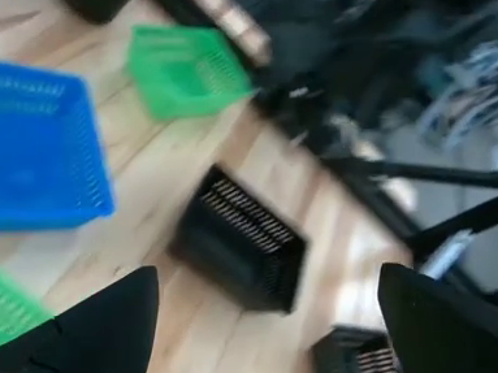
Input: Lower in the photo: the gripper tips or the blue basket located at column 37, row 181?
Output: the gripper tips
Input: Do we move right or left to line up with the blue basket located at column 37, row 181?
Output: left
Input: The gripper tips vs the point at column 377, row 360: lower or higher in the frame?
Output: higher
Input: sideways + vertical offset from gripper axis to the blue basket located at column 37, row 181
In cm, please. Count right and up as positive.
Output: [-19.8, -5.6]
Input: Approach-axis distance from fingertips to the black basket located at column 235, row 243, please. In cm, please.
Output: 38.6
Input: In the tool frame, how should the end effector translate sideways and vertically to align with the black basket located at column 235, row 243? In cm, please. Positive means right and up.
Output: [-0.4, -16.3]
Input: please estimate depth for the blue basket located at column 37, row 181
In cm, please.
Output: 40.6
